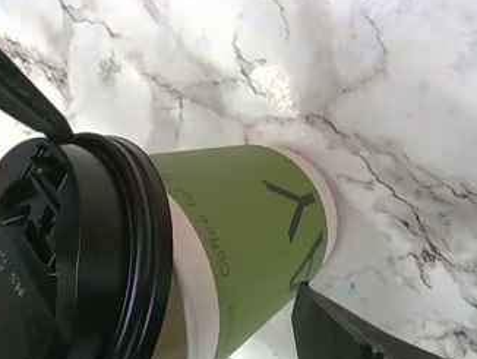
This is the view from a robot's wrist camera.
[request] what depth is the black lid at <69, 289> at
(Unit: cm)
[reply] 13.6 centimetres
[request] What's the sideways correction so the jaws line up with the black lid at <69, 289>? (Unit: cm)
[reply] 1.4 centimetres left
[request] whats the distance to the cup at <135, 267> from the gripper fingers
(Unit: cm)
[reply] 1.6 centimetres
